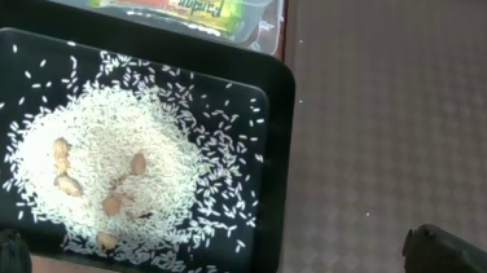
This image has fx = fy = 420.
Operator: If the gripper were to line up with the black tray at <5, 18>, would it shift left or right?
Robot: Left, as far as I can tell.
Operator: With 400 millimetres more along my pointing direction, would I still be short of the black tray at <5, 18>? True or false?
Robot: false
